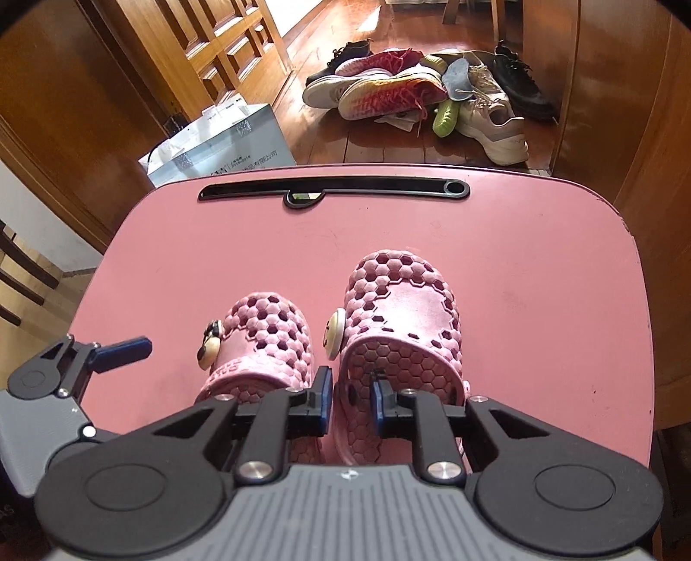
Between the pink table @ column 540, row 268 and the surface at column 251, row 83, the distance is 97.1 centimeters.
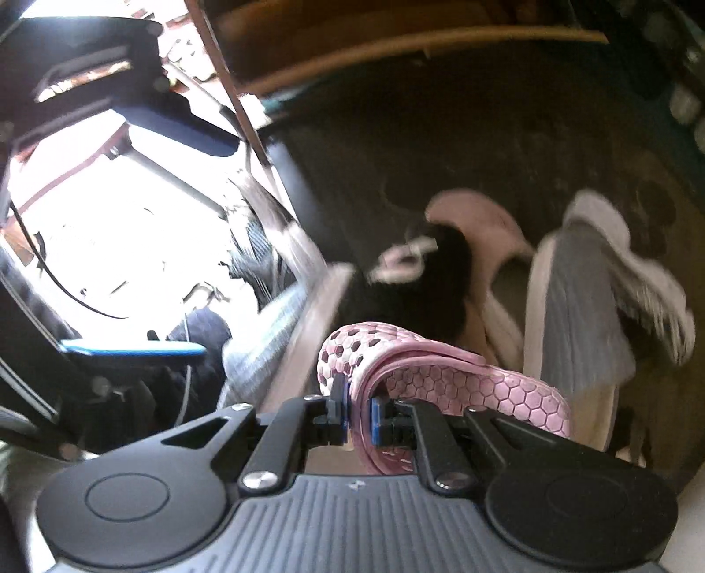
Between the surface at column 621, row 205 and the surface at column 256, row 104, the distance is 73.2 centimeters.
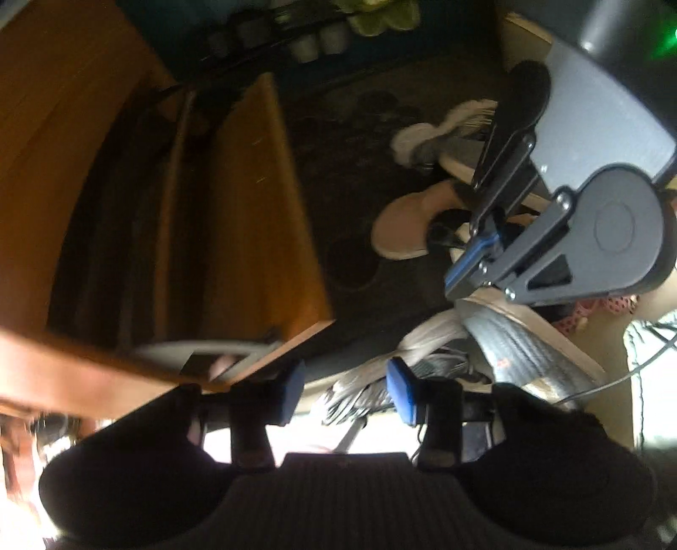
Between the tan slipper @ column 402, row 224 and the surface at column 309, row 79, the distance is 63.4 centimeters.
